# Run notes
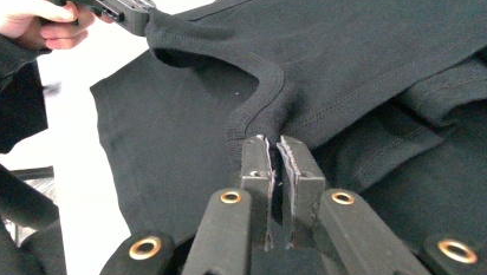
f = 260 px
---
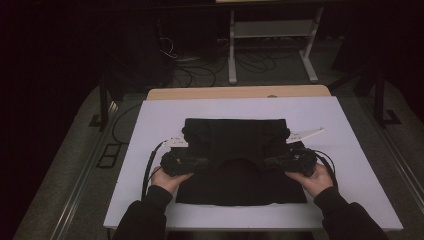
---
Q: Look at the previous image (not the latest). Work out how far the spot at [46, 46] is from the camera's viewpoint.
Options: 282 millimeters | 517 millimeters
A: 282 millimeters
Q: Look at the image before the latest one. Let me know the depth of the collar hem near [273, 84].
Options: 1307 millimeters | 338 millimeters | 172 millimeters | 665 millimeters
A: 172 millimeters
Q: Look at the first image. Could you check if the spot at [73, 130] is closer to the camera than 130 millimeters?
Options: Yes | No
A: No
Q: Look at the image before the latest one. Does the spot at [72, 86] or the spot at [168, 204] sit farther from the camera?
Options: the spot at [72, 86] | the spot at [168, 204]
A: the spot at [72, 86]
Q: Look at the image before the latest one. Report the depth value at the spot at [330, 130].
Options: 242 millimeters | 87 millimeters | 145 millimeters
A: 145 millimeters
